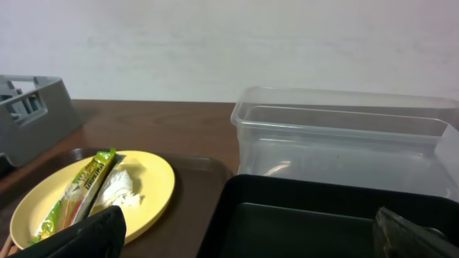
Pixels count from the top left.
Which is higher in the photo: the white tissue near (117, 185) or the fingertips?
In the photo, the white tissue near (117, 185) appears higher than the fingertips.
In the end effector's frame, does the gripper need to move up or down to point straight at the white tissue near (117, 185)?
The gripper should go down.
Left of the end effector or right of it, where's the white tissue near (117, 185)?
For the white tissue near (117, 185), it's left.
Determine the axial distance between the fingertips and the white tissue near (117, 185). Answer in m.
Something like 0.196 m.
